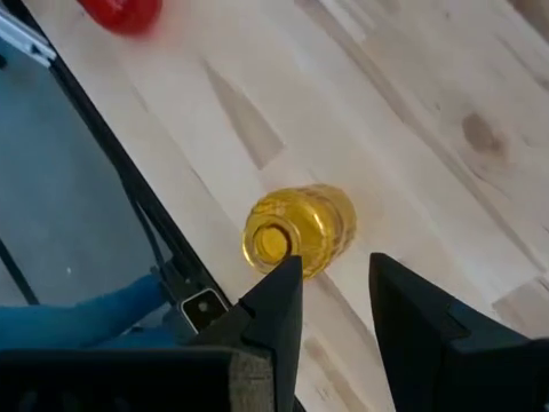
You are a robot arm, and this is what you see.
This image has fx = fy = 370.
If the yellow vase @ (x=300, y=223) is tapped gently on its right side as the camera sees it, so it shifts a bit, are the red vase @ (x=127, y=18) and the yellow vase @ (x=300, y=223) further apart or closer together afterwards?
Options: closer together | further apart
closer together
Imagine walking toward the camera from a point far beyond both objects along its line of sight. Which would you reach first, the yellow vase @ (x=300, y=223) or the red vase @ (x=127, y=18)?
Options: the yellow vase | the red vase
the red vase
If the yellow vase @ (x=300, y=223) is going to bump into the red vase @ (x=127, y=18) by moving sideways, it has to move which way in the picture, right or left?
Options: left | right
left
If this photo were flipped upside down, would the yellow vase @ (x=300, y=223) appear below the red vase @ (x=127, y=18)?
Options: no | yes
no
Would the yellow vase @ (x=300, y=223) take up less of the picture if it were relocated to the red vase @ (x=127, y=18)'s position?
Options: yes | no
yes
